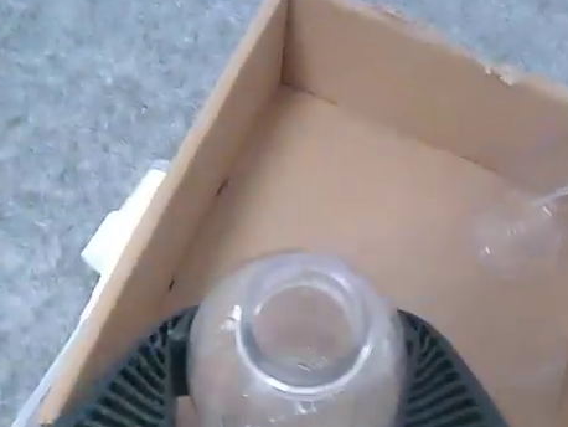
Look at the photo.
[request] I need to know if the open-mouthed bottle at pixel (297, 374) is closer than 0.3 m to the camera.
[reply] Yes
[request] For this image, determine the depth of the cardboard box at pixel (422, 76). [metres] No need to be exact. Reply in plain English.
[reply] The cardboard box at pixel (422, 76) sits about 0.20 m away.
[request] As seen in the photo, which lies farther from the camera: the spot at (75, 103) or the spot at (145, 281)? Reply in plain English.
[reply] The spot at (75, 103) is the more distant one.
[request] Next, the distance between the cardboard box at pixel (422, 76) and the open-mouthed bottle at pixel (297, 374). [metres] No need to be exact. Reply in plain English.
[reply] Straight line: 0.13 m.
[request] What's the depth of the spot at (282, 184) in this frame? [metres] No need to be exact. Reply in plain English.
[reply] Roughly 0.22 m from the viewpoint.
